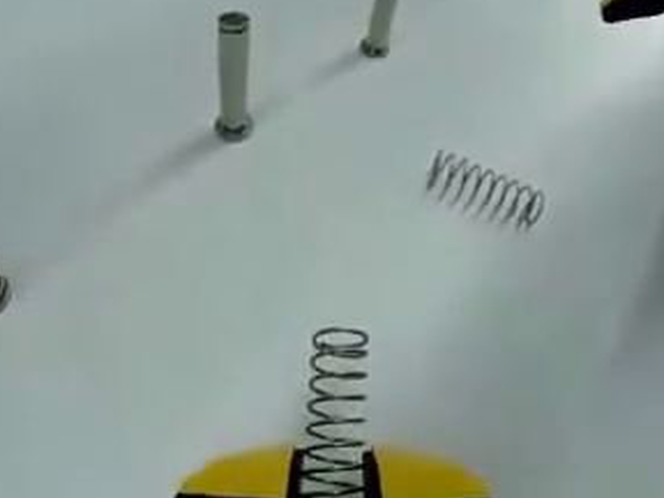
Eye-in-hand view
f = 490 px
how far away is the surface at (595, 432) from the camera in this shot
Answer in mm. About 158 mm.
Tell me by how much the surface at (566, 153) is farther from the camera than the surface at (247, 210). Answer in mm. About 49 mm.
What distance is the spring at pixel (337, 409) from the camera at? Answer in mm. About 153 mm.
